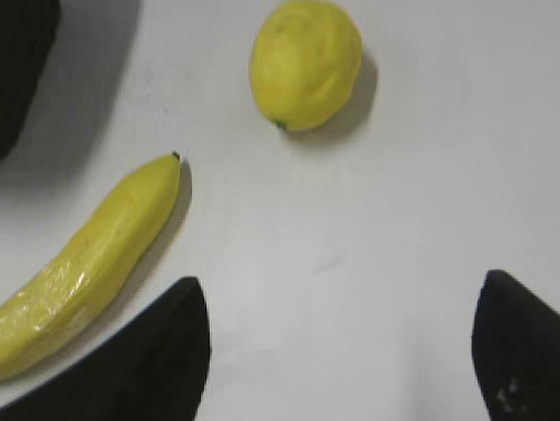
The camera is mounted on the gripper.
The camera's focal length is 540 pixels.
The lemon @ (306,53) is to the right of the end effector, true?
no
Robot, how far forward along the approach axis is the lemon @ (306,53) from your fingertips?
16.8 centimeters or so.
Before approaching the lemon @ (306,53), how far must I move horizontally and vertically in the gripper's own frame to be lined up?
The gripper should go 1.5 centimeters to the left and 3.3 centimeters up.
